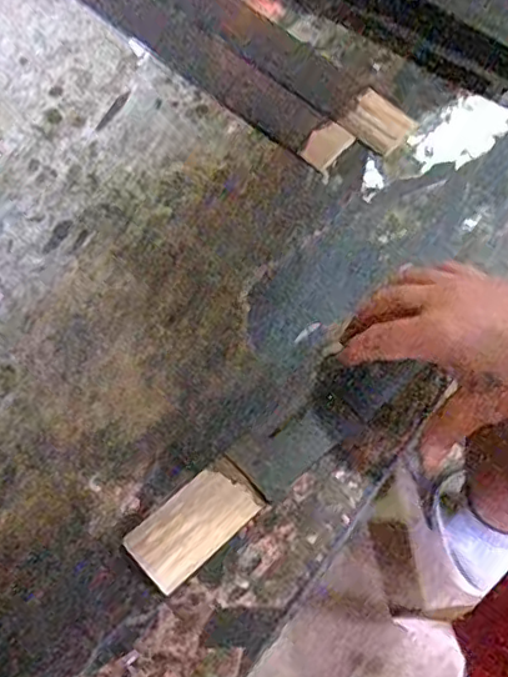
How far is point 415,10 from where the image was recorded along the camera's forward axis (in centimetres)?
56.2

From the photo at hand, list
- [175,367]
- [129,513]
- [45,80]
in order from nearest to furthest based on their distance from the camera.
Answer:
[129,513]
[175,367]
[45,80]

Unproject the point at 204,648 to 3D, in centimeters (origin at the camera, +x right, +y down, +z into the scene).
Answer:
(-2.8, 17.5, 39.2)

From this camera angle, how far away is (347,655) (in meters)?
0.878

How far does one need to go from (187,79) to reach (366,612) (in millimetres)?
686

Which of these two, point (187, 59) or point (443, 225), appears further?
point (187, 59)

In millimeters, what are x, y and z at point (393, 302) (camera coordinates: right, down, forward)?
(81, -21, 406)

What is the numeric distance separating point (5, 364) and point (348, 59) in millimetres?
361

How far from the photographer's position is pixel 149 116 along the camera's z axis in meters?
0.569

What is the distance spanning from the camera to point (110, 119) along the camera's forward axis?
570 millimetres

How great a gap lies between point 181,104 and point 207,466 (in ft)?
0.993

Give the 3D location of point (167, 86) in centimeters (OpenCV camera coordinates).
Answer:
(-7.0, -20.5, 58.1)

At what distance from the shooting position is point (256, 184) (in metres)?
0.537

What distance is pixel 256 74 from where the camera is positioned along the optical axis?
1.873ft

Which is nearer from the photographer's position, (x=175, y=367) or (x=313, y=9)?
(x=175, y=367)

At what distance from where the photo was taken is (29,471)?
0.448 metres

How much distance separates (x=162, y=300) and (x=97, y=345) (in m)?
0.055

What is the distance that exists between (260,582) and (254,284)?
0.205 meters

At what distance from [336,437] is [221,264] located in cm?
15.4

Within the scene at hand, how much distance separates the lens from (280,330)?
484 millimetres

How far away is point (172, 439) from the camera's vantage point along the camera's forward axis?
45.2 cm

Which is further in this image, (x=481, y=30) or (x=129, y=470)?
(x=481, y=30)

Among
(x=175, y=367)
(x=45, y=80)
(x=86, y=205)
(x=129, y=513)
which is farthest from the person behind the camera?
(x=45, y=80)
